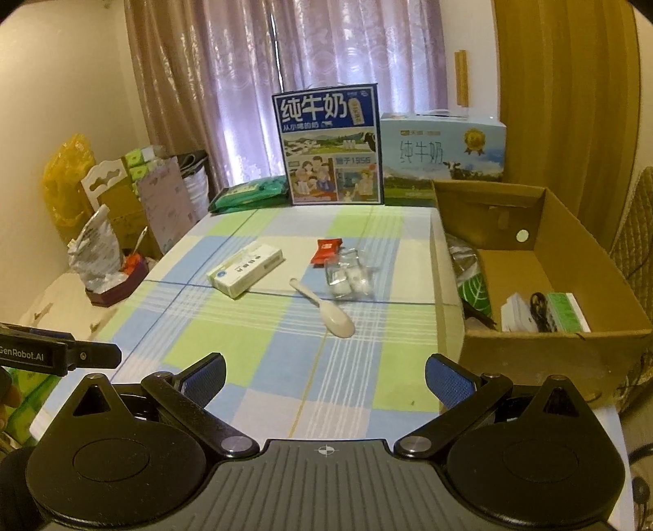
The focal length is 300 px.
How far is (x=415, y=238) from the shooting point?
55.8cm

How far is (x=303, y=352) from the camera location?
0.38 meters

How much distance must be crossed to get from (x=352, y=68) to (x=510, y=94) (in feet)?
3.21

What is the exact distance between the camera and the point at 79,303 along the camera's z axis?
1.02m

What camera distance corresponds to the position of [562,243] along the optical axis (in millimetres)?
361

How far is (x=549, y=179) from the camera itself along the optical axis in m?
0.64

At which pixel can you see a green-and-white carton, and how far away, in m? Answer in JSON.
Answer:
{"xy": [567, 313], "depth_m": 0.282}

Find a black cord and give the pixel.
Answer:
(539,311)

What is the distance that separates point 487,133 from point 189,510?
2.244 feet

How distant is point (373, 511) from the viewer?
40 millimetres

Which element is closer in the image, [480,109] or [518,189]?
[518,189]

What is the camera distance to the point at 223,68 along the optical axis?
4.294ft

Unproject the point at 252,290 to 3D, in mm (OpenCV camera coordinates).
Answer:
(-119, 13, 495)

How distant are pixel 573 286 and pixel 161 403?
18.65 inches

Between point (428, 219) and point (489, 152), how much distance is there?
203mm

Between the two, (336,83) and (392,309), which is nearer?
(392,309)

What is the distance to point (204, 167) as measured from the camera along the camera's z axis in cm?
158.6

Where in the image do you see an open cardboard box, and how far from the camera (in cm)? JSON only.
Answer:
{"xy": [543, 351], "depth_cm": 19.3}

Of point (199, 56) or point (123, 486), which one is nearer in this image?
point (123, 486)

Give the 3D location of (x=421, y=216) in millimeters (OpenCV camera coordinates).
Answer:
(207, -141, 622)

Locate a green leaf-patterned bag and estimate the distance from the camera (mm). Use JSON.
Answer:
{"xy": [476, 292], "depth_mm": 367}
